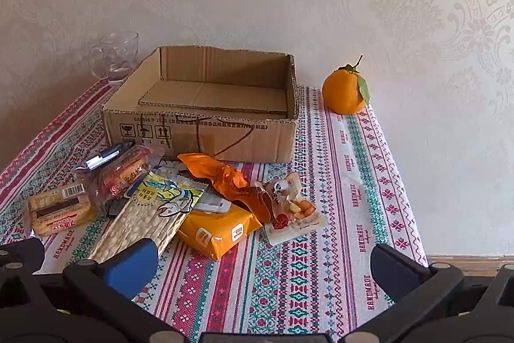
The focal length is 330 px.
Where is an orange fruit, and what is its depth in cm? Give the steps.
Location: (344, 91)
Edges: (340, 67), (349, 114)
Span in the image = √((349 - 340)² + (114 - 67)²) = 48 px
True span ≈ 8.4 cm
Depth = focal length × true span / span in the image = 330 × 8.4 / 48 = 57.8 cm
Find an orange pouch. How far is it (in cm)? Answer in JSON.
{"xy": [213, 234], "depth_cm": 29.6}
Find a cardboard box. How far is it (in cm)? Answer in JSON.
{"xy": [230, 105], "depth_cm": 53.9}
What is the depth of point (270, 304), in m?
0.276
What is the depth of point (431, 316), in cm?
6.6
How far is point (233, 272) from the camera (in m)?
0.301
